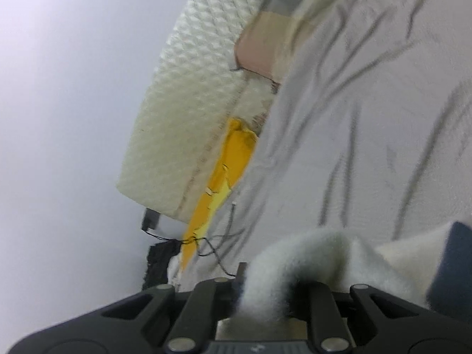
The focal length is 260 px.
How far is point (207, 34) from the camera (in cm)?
87.8
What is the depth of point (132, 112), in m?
1.107
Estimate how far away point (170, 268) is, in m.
1.296
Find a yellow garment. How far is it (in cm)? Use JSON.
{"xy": [240, 140], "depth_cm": 95.9}
